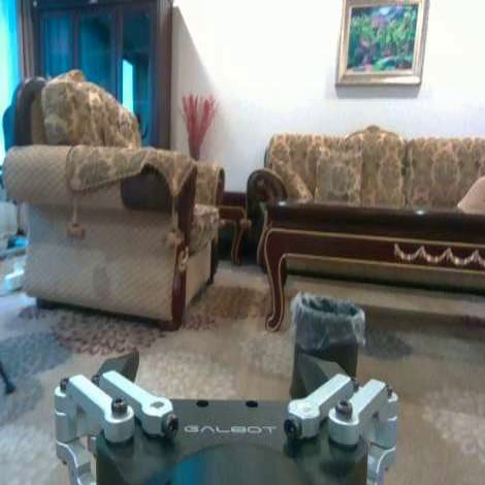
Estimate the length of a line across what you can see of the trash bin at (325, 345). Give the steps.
Real size ≈ 20.1 cm
Opposite edges: (295, 345), (358, 346)
Size in the image = √((358 − 295)² + (346 − 345)²) = 63 px
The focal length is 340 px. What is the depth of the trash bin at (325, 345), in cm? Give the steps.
Depth = focal length × real size / size in the image = 340 × 20.1 / 63 = 108.5 cm
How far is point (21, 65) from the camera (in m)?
3.68
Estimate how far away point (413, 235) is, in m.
1.53
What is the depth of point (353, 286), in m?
2.59
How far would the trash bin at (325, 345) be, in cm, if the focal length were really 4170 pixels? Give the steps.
Depth = focal length × real size / size in the image = 4170 × 20.1 / 63 = 1330.4 cm
